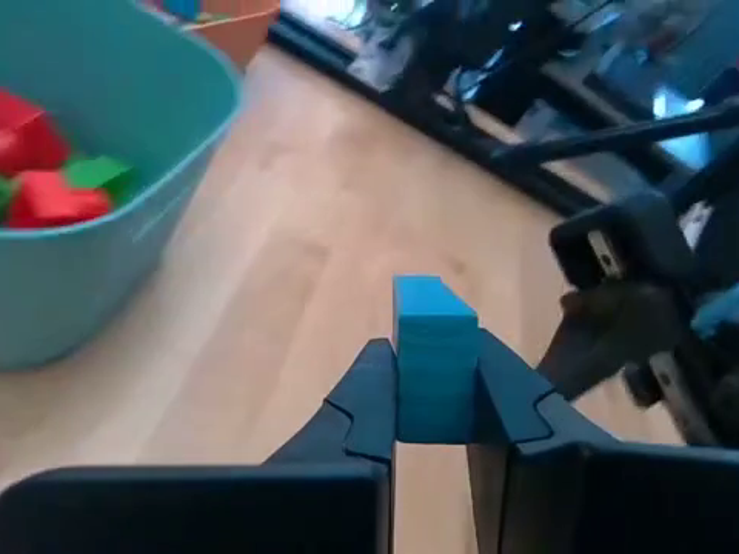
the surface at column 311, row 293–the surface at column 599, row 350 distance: 210 mm
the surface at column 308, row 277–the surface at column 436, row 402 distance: 290 mm
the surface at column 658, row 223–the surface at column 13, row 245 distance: 239 mm
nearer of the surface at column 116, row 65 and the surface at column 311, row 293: The surface at column 116, row 65
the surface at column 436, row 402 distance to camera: 87 mm
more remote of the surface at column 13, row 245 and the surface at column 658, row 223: The surface at column 658, row 223
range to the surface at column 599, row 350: 202 mm
